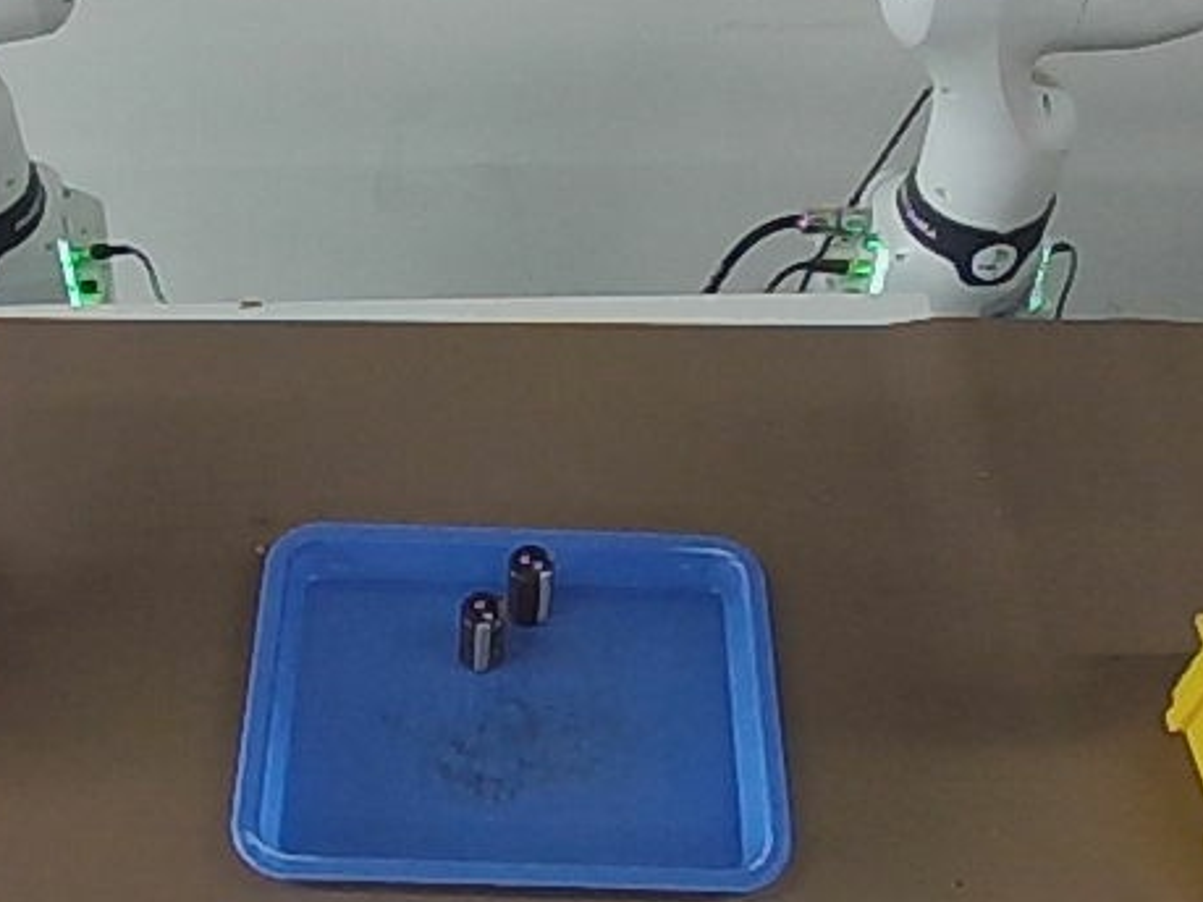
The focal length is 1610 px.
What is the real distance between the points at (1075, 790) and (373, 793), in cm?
43.8
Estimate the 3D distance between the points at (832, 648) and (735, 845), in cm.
17.1
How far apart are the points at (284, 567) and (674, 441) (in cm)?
30.7
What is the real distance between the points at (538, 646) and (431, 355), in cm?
27.6
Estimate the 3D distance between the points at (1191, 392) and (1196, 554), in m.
0.160
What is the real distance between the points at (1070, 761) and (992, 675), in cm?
7.6
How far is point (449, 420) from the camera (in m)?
1.183
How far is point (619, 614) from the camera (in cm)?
108.1
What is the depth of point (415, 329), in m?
1.240
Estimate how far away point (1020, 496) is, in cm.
114.0
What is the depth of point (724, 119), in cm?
186.0
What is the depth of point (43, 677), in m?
1.045
